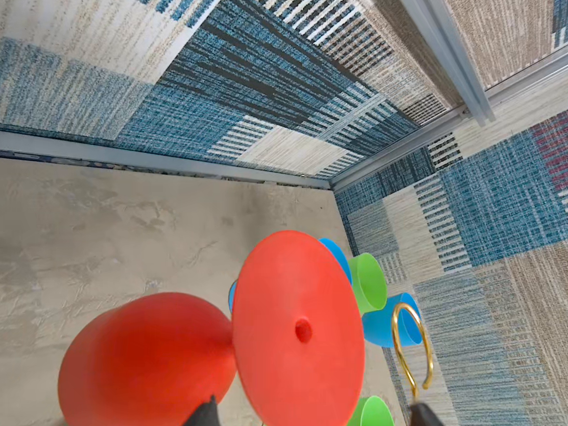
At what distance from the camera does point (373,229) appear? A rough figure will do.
Depth: 33 inches.
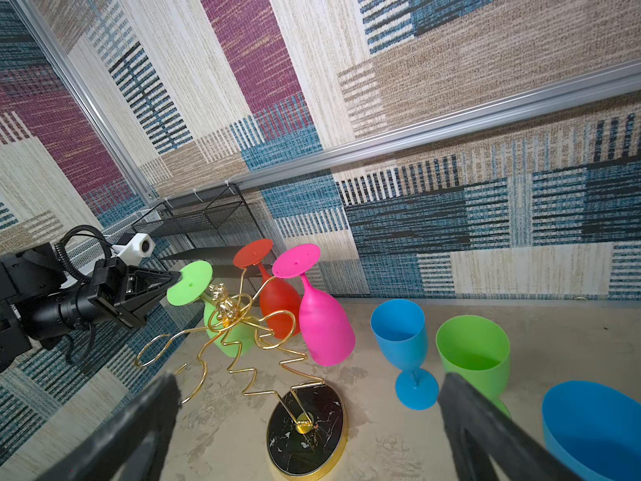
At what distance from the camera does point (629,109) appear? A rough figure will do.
Depth: 16 inches.
